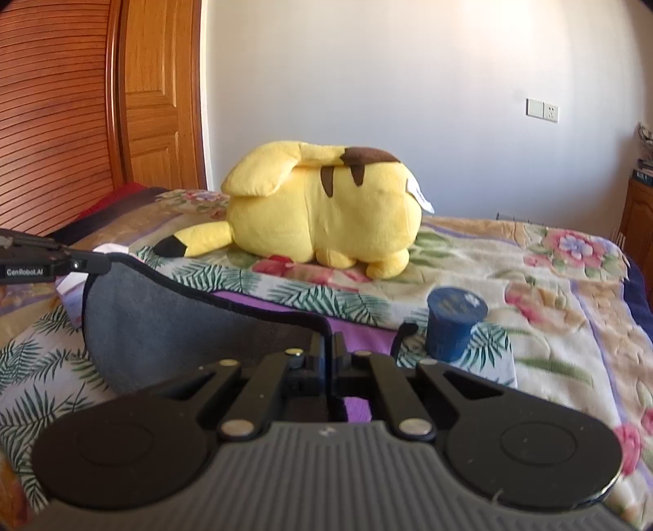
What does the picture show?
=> A yellow plush toy lies on a bed with a floral cover, next to a small blue cylindrical object, with a black gripper in the foreground.
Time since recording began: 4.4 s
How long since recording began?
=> 4.4 seconds
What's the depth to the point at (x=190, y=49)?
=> ~135.5 cm.
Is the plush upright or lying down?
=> Lying down
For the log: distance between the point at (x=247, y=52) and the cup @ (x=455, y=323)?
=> ~178.2 cm.
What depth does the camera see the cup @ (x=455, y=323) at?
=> ~28.0 cm.
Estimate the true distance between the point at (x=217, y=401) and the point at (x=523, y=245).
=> ~72.7 cm.
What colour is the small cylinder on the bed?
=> It is blue.
